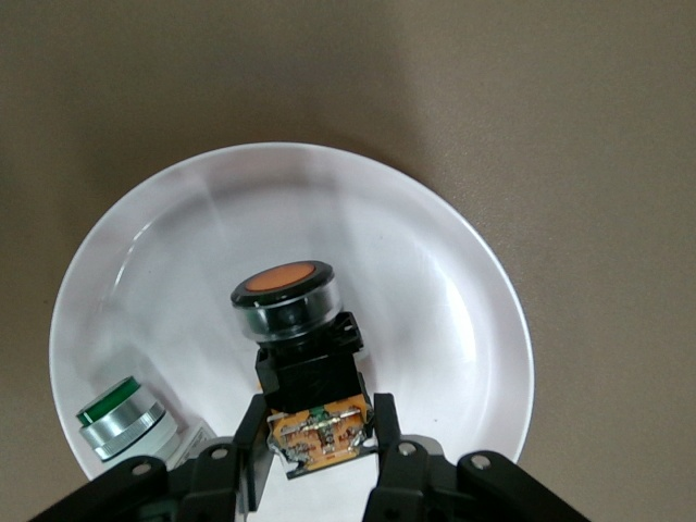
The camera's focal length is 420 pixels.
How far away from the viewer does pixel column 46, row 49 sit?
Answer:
Pixel column 46, row 49 sits about 15.6 cm away.
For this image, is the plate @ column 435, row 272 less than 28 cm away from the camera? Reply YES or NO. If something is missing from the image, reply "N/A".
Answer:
YES.
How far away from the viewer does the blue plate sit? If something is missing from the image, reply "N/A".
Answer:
N/A
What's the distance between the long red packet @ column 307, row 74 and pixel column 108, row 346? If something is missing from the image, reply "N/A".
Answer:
N/A
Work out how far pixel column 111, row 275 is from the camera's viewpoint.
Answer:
16.4 cm from the camera.
